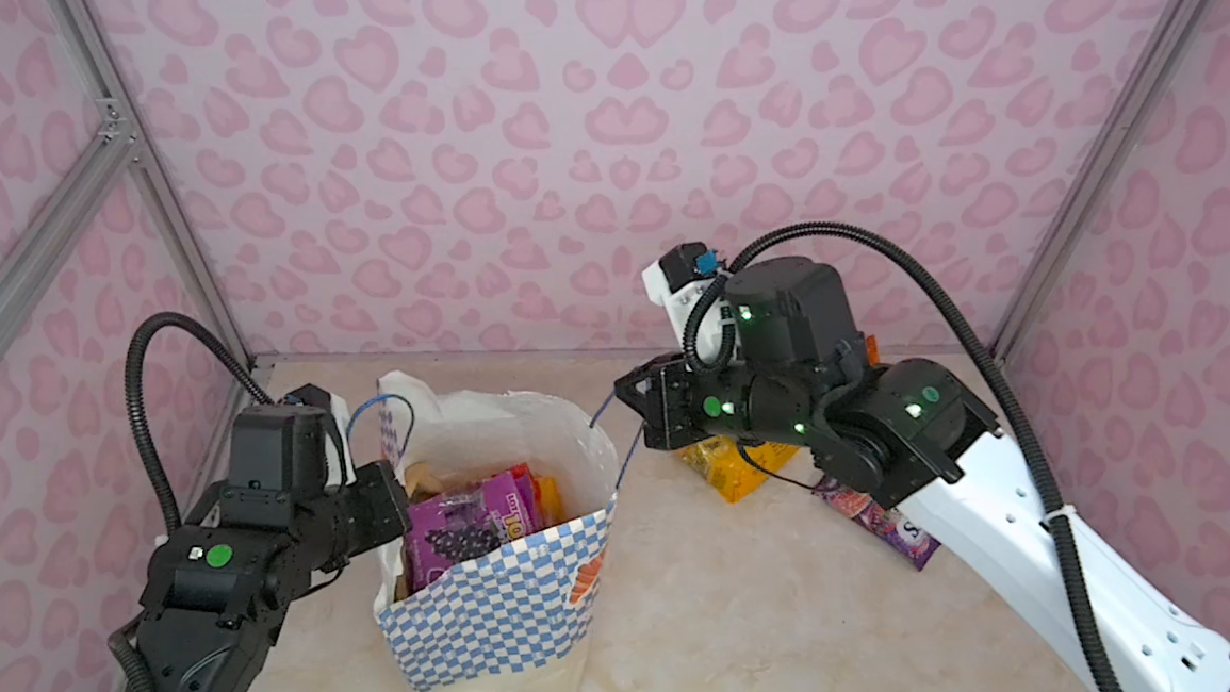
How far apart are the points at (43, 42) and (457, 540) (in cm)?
67.3
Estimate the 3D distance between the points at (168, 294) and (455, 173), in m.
0.424
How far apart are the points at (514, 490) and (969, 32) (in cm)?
72.8
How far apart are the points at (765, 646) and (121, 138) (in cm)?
94.7
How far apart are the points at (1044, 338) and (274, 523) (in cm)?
111.9
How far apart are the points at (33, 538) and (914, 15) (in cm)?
110.1
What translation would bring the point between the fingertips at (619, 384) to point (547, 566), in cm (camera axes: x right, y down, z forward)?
-6.2, 16.2, 3.3
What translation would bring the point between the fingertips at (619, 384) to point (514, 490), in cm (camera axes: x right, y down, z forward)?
-9.9, 10.0, 11.5
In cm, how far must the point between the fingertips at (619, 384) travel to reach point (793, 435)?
19.2
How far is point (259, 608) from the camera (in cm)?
48.5
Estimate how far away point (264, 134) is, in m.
0.979
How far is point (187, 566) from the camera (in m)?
0.486
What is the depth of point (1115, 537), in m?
1.030
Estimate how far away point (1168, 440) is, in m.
0.951
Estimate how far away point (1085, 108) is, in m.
0.969
